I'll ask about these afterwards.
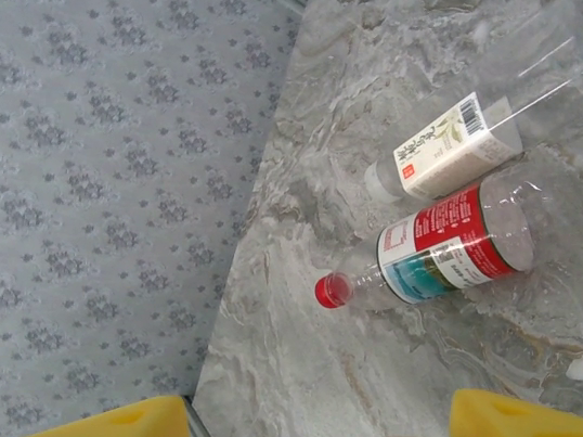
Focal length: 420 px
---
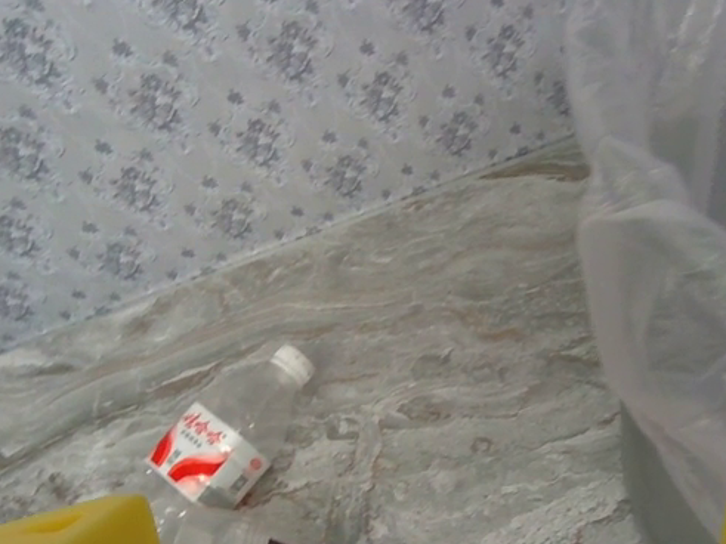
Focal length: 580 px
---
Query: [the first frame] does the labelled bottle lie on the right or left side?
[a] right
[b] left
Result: [a] right
